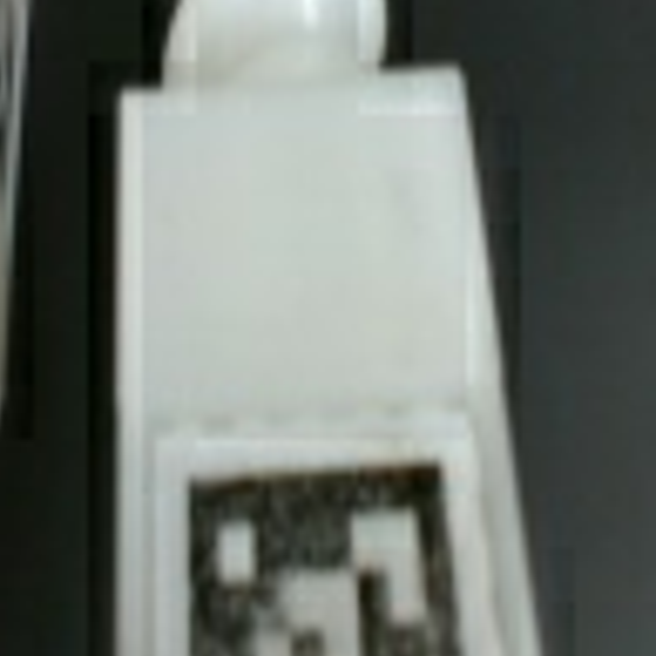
> Camera-to-point 16,84 range? No need to be exact.
Roughly 19 cm.
> Camera-to-point 64,625 range? No need to be exact.
Roughly 18 cm.
> Camera-to-point 598,402 range? No need to be exact.
Roughly 20 cm.
> Camera-to-point 517,57 range? No need to be exact.
Roughly 21 cm.
> Camera-to-point 64,23 range? No need to be exact.
Roughly 19 cm.
> Camera-to-point 30,422 range? No need to be exact.
Roughly 18 cm.
> depth of point 605,84
No need to be exact.
About 21 cm from the camera.
